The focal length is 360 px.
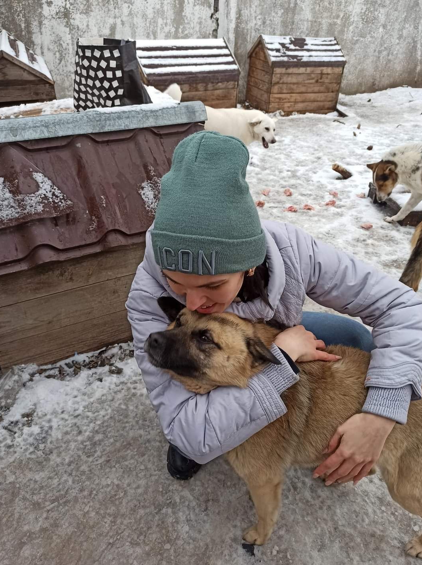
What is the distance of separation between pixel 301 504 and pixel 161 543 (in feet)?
2.67

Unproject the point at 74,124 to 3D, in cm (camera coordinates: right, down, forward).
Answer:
(-91, -105, 238)

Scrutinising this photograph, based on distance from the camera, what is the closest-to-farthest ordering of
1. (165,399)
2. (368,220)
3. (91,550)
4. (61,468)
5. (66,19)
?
(165,399) → (91,550) → (61,468) → (368,220) → (66,19)

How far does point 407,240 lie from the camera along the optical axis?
4.65m

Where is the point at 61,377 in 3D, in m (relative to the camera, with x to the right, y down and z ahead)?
(-1.14, 0.72, 2.74)

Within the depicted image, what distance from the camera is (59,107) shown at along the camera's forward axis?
3.89 metres

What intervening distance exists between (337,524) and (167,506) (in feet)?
3.15

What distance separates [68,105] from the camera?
3959 millimetres

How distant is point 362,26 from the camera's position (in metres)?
10.3

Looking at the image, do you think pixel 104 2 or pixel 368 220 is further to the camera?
pixel 104 2

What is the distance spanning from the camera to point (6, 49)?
4.96 meters

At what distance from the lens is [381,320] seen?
5.37 feet

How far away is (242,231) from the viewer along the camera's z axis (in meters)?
1.23

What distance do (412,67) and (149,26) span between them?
845 centimetres

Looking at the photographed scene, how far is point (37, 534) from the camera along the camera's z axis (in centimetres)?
192

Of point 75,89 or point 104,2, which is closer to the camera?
point 75,89

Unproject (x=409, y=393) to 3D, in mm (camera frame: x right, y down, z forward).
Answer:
(809, 452, 1458)

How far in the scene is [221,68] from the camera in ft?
25.5

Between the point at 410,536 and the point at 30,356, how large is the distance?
8.81 ft

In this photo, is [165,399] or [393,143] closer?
[165,399]

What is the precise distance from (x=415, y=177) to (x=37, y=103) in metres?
5.07

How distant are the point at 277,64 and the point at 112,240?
7937mm

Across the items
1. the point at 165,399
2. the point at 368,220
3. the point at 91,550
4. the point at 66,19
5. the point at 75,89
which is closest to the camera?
the point at 165,399
